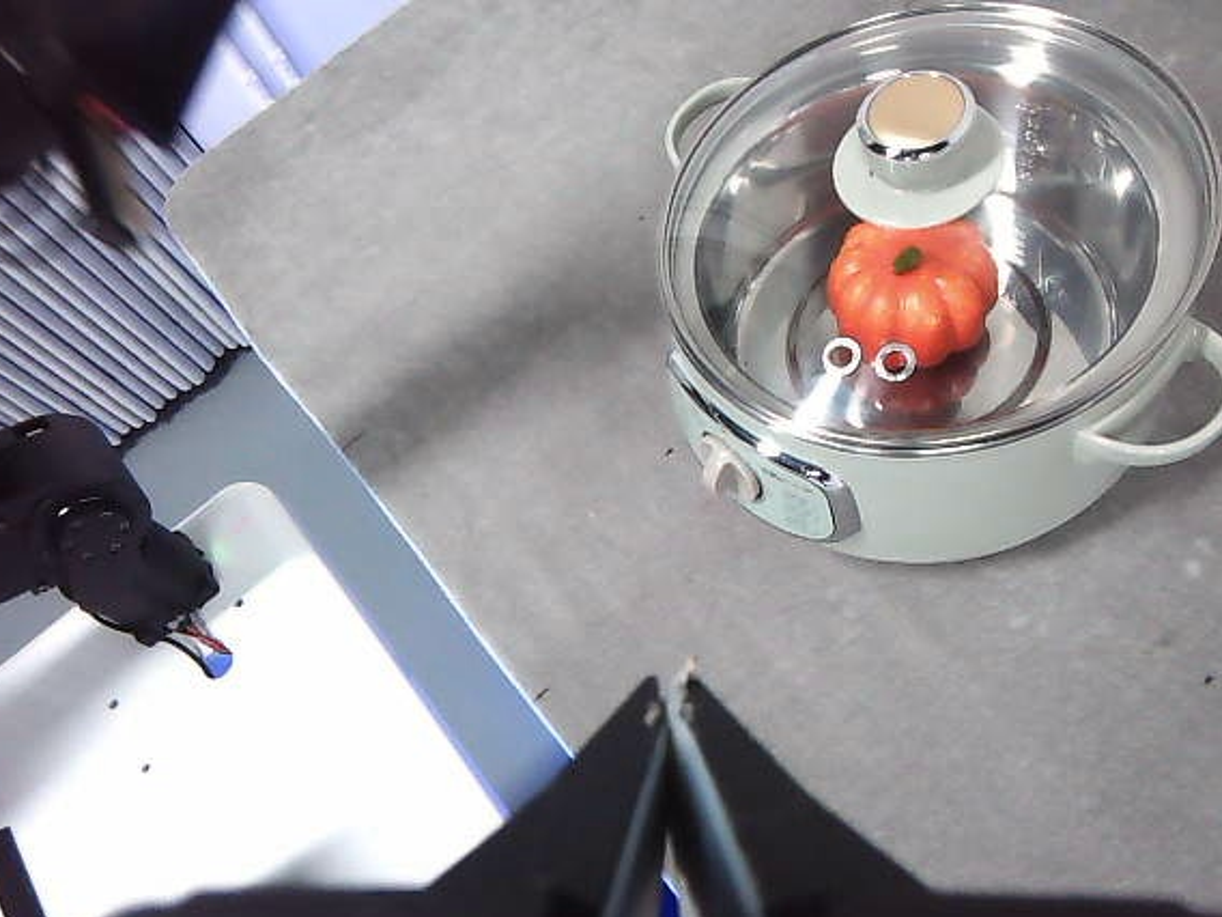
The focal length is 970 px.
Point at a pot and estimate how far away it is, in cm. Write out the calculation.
Position in the image: (977, 463)
Edge pixels: (668, 313), (1214, 255)
Span in pixels = √((1214 − 668)² + (313 − 255)²) = 549 px
Real span ≈ 22.5 cm
Distance = focal length × real span ÷ span in pixels = 970 × 22.5 ÷ 549 = 39.8 cm
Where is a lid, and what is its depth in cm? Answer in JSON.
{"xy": [945, 203], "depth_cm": 39.6}
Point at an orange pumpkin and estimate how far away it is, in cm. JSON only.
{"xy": [915, 291], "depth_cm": 45.4}
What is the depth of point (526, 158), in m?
0.69
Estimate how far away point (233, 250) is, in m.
0.72
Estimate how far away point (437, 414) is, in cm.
61.7
